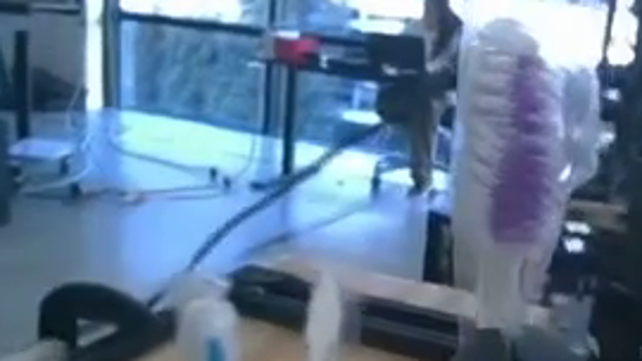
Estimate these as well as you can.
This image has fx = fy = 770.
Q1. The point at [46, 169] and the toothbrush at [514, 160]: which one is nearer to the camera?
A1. toothbrush at [514, 160]

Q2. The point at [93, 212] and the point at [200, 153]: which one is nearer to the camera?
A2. point at [93, 212]

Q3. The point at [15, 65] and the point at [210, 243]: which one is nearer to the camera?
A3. point at [210, 243]

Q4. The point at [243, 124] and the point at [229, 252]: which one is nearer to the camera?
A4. point at [229, 252]

